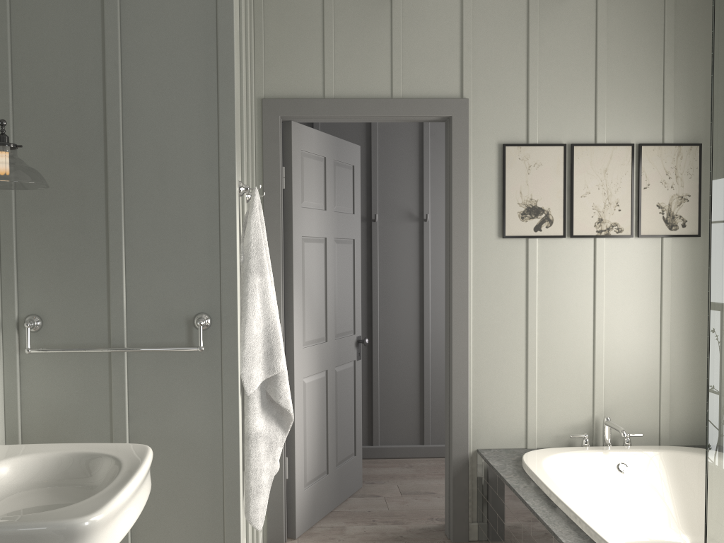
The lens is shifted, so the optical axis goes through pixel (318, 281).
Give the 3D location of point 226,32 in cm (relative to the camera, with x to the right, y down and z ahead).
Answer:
(-29, -80, 200)

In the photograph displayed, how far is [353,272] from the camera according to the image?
3.75 m

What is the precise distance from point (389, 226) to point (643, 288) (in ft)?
5.72

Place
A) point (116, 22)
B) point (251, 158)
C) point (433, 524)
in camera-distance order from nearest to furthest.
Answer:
point (116, 22)
point (251, 158)
point (433, 524)

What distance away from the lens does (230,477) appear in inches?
81.1

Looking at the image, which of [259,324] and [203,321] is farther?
[259,324]

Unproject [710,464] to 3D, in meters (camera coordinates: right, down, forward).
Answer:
(0.89, 0.42, 1.42)

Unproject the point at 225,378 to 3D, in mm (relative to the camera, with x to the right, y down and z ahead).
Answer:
(-305, 319, 2047)

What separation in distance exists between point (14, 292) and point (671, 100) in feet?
10.1

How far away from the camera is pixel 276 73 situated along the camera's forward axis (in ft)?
9.94

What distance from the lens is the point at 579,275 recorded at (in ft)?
10.2

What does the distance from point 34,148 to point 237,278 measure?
2.54 ft

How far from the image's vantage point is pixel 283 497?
309 cm

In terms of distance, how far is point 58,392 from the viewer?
6.69 feet

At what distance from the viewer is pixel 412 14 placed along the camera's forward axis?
120 inches

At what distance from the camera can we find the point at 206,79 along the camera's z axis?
6.60ft

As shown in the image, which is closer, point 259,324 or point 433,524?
point 259,324

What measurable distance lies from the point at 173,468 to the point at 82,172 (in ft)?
3.31

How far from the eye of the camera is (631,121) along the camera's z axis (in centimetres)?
309

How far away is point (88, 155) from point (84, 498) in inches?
41.5

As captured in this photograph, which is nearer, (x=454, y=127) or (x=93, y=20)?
(x=93, y=20)

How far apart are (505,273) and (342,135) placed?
1.76 m

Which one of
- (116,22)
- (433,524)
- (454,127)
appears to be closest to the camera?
(116,22)
